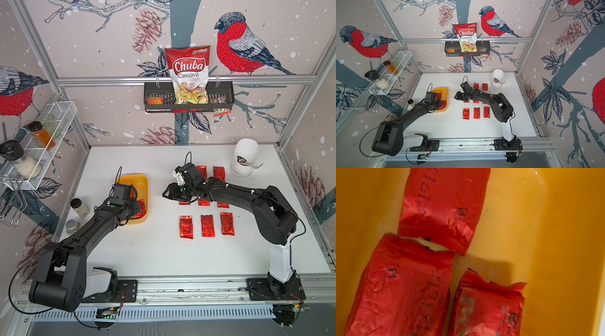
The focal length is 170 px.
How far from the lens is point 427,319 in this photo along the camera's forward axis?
0.376ft

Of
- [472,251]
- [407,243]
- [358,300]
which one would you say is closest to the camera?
[358,300]

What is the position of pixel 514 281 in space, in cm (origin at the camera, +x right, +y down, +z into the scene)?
(4.1, 2.6, 15.8)

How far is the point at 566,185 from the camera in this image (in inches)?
6.10

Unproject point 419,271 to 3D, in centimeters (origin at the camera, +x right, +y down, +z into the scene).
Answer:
(-3.5, 1.3, 11.8)

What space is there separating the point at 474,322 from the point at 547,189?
140mm

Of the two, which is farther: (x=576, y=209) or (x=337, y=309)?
(x=576, y=209)

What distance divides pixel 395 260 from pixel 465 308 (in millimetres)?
56

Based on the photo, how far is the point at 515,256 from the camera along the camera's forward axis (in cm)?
16.1

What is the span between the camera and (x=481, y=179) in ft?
0.448

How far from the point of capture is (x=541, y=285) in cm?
14.9

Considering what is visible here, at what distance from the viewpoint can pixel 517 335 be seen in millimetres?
122

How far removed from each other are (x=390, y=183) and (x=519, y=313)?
13.6cm

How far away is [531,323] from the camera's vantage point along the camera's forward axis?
0.144 metres

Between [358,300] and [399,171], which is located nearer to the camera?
[358,300]

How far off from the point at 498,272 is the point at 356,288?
11.3 centimetres

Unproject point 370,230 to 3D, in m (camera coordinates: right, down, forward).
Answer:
(-0.074, -0.014, 0.128)

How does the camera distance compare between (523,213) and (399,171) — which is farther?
(523,213)

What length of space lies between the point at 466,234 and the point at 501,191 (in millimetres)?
62

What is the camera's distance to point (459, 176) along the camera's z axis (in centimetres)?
13.0

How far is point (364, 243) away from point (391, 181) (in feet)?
0.164

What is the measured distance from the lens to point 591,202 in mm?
132

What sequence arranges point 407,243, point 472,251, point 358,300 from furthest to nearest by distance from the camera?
point 472,251 → point 407,243 → point 358,300
